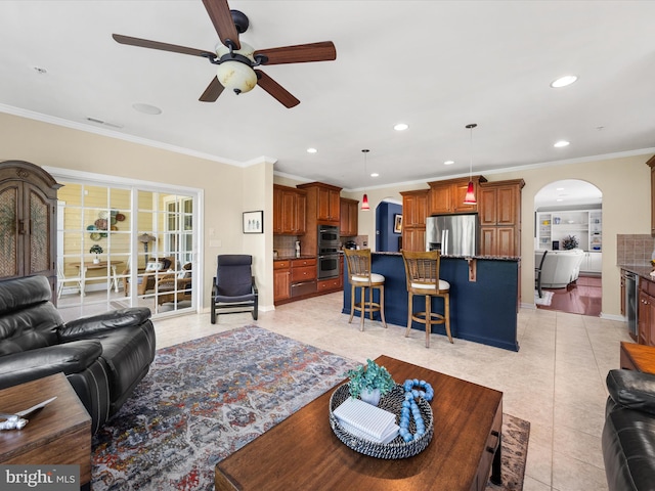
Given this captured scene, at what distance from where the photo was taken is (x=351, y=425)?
1.16 metres

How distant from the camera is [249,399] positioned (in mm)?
2193

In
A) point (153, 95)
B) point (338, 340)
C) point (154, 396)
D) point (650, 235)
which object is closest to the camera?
point (154, 396)

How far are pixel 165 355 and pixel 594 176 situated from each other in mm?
6683

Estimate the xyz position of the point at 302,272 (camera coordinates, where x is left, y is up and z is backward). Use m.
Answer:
(0.53, -0.57, -5.90)

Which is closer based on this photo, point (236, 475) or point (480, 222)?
point (236, 475)

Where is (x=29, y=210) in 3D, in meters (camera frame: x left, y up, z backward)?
(3.04, 0.36, -2.87)

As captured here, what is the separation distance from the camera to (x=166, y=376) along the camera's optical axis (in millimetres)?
2508

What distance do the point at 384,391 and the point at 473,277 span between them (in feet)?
8.77

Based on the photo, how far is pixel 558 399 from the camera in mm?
2215

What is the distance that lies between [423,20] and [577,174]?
4.61 meters

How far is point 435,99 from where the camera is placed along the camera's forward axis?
9.29 ft

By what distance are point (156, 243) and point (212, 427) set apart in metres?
3.40

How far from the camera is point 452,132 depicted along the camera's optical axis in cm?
368

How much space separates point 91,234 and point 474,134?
5309 mm

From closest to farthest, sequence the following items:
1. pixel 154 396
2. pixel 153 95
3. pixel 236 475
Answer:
pixel 236 475 → pixel 154 396 → pixel 153 95

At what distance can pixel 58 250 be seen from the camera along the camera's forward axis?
11.7 ft

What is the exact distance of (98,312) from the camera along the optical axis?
3840 millimetres

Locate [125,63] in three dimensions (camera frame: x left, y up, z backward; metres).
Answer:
(1.65, 1.48, -2.29)

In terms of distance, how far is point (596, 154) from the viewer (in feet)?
14.8

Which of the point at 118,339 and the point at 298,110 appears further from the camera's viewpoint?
the point at 298,110

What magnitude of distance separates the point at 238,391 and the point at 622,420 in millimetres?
2322

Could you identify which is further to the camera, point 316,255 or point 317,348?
point 316,255
